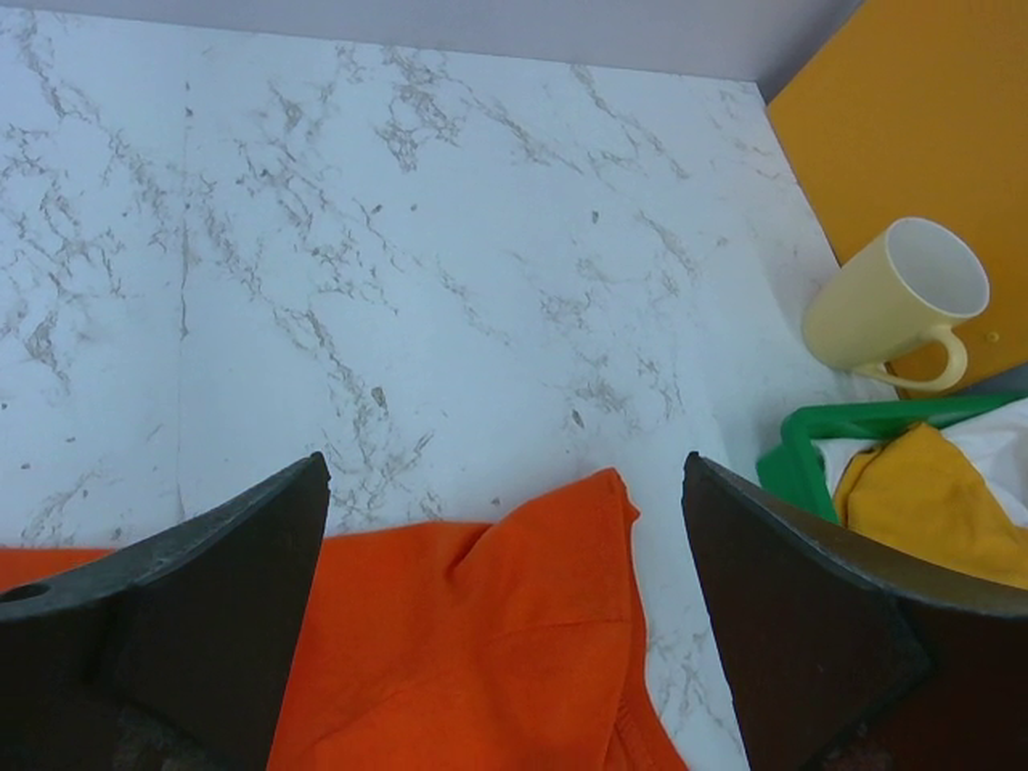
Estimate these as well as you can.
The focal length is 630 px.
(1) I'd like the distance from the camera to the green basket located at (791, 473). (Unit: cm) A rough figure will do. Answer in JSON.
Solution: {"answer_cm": 38}
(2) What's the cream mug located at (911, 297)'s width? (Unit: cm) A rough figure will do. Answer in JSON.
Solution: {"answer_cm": 9}
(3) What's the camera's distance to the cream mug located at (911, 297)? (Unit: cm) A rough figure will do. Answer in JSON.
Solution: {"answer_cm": 40}
